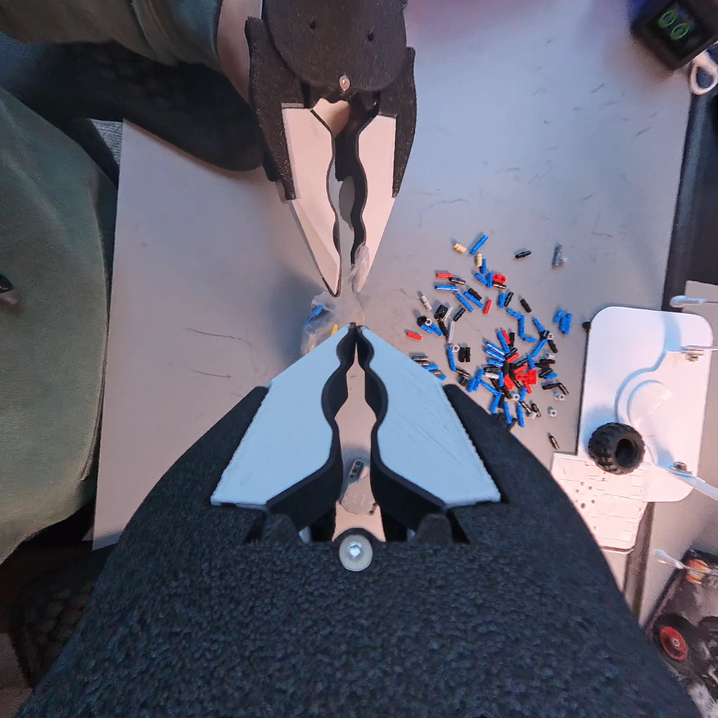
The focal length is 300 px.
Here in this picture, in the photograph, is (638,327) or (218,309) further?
(638,327)

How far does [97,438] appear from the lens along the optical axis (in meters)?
0.273

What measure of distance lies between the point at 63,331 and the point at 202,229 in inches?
5.31

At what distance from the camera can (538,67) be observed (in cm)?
31.5

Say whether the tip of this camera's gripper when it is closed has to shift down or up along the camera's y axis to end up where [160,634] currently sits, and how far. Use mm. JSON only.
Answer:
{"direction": "down", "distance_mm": 53}

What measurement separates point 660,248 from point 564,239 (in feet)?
0.412

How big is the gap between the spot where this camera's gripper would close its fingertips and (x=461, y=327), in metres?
0.199

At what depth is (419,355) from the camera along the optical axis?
1.028ft

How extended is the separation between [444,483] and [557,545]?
0.073 feet

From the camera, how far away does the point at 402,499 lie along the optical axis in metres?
0.070

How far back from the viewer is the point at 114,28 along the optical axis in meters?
0.211

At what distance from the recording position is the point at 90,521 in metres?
0.297

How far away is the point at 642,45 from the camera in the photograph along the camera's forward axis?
0.332 meters

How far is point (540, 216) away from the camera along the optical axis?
1.067 ft

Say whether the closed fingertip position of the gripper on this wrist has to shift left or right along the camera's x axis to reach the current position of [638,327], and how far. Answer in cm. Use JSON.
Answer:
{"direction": "right", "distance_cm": 32.2}

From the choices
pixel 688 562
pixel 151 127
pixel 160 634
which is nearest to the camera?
pixel 160 634

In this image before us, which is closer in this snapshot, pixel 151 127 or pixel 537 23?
pixel 151 127

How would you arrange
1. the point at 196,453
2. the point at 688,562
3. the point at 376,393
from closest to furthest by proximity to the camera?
the point at 196,453 → the point at 376,393 → the point at 688,562

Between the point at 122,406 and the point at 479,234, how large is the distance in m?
0.384

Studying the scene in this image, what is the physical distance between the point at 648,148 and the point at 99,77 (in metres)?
0.544

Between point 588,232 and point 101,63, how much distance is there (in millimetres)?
477

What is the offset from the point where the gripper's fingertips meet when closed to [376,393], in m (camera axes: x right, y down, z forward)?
(0.006, 0.026, -0.050)

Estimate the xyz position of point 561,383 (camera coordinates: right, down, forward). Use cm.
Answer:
(22.7, 2.7, 33.8)

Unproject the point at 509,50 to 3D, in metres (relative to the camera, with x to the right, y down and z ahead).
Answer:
(0.155, -0.317, 0.309)

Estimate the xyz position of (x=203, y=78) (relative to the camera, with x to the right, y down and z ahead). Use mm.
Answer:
(-128, -231, 248)

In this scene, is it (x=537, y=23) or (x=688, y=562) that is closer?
(x=537, y=23)

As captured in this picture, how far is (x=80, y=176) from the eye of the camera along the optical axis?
25.0 cm
